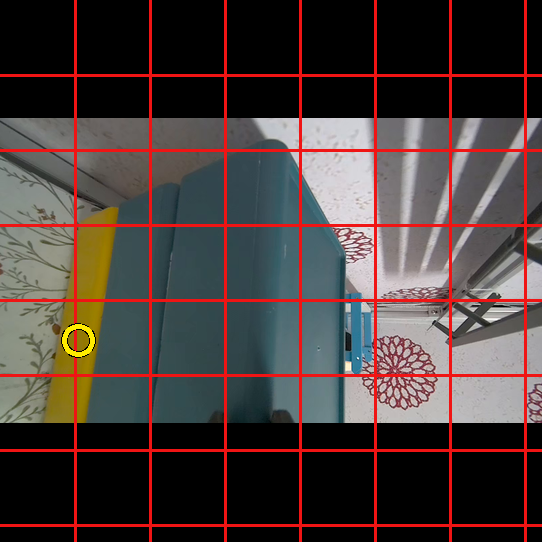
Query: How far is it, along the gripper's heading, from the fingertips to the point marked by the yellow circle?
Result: 7.9 centimeters
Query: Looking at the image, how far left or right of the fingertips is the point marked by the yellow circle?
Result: left 13.8 centimeters
